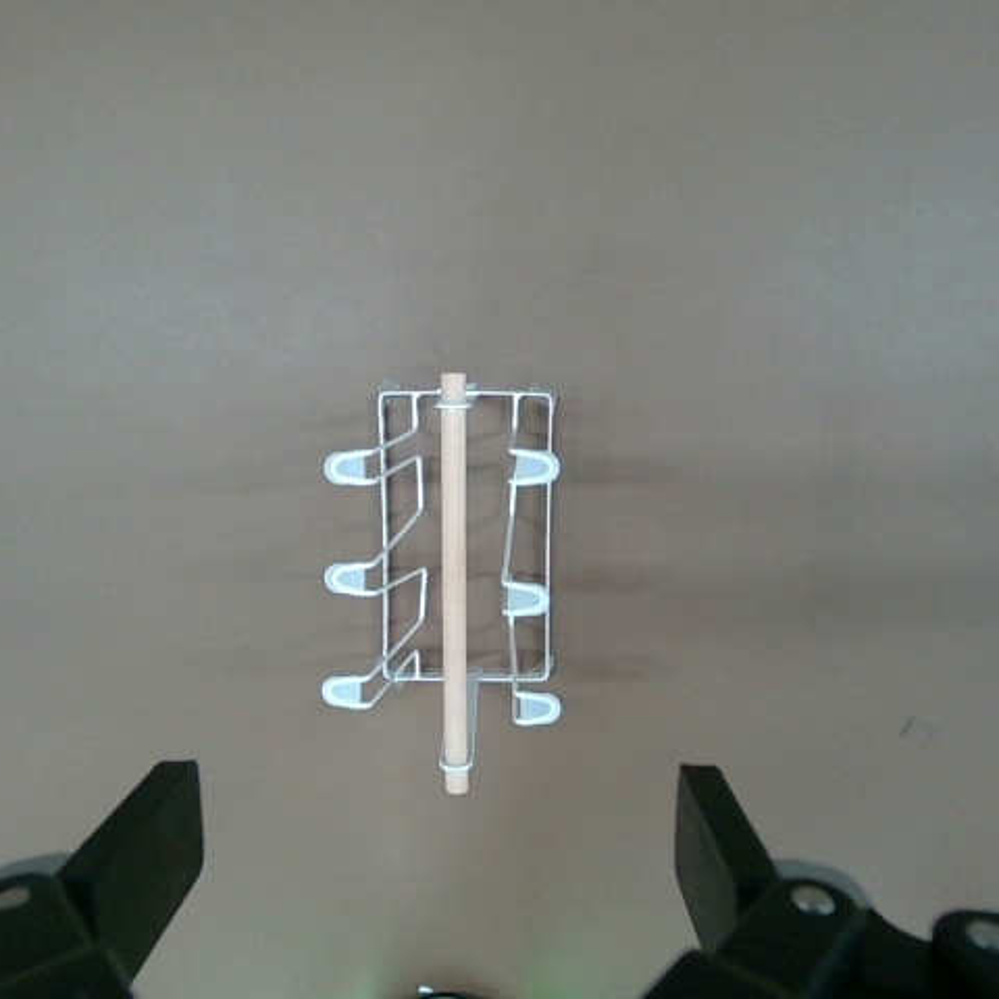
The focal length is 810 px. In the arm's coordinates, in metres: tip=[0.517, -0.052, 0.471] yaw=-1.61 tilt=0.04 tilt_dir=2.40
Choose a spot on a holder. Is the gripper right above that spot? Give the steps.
Holder: pixel (525, 600)
Spot straight below the gripper: (492, 517)
Gap right in the image ≈ 0.023 m
Gap up in the image ≈ -0.030 m
Image right, in the arm's axes = (cos(yaw), sin(yaw)) = (cos(-1.61), sin(-1.61)) = (-0.039, -0.999)
Image up, in the arm's axes = (-sin(yaw), cos(yaw)) = (0.999, -0.039)
Move = gap right × image right + gap up × image up = 0.023 × (-0.039, -0.999) + (-0.030) × (0.999, -0.039) = (-0.031, -0.022) m
New position = tip + move = (0.517, -0.052) + (-0.031, -0.022) = (0.486, -0.074) m
Length of the move = √((-0.031)² + (-0.022)²) = 0.038 m
Lined up (within 0.02 m)? 0.038 ≥ 0.02, so no
